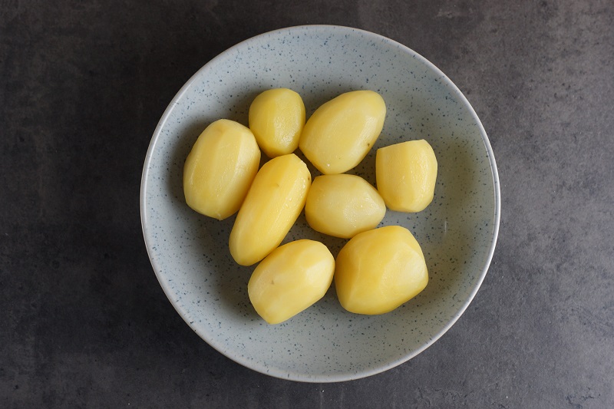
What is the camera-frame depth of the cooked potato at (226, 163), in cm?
91.1
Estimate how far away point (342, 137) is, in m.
0.891
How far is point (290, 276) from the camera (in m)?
0.895
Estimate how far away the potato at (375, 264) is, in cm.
91.1
